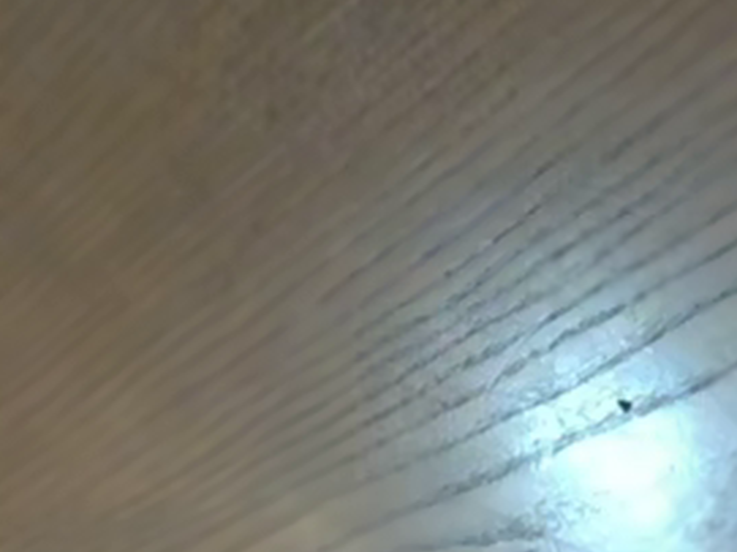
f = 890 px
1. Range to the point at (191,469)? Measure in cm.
Close to 23 centimetres.
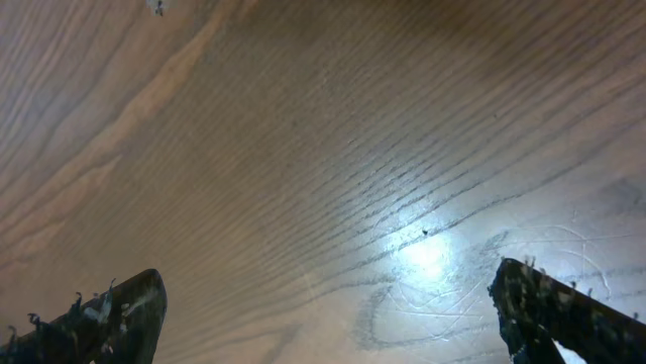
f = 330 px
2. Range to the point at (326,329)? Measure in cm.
Close to 24 centimetres.
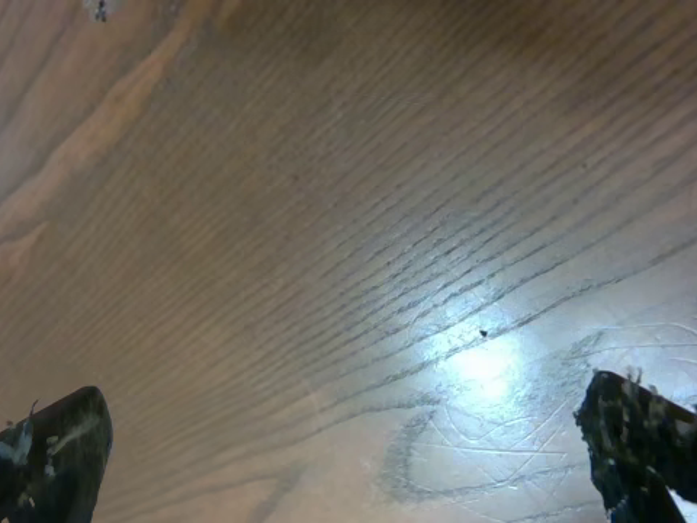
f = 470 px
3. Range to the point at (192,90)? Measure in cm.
Close to 19 centimetres.
